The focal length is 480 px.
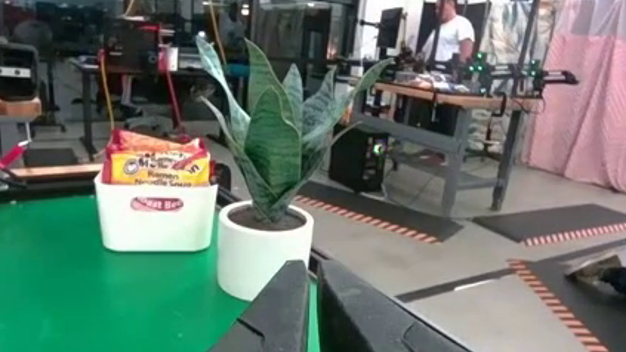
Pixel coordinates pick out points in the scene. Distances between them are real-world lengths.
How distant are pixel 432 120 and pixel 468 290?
146.8 centimetres

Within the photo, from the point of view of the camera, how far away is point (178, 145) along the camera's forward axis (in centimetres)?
55.1

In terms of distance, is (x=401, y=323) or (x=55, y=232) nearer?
(x=401, y=323)

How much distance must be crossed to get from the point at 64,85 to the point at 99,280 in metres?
3.772

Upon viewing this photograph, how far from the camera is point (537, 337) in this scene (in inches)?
76.87

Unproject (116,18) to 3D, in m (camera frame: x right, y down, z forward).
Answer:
(-1.471, -1.175, 3.577)

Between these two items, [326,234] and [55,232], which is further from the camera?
[326,234]

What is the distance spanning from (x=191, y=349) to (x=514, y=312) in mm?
2068

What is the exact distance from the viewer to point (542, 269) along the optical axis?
262.2cm

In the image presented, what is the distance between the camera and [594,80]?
4.450 m

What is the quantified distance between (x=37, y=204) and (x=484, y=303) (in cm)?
199.9

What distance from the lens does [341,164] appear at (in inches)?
144.53

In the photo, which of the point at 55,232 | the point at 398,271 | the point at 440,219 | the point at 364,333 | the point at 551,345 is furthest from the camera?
the point at 440,219

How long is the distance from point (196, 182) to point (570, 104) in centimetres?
478.7

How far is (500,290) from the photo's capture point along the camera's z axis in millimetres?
2315

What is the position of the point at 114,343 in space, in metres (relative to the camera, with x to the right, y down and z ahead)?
(-0.147, 0.124, 0.341)

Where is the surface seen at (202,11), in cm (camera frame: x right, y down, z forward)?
(-93.5, -137.9, 408.2)

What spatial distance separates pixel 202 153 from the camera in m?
0.557

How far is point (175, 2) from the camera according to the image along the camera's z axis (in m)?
3.901

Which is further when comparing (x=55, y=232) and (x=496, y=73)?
(x=496, y=73)

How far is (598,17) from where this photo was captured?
4372mm

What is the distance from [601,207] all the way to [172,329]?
4260 mm

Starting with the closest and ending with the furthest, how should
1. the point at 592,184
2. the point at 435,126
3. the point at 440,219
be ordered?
the point at 440,219, the point at 435,126, the point at 592,184
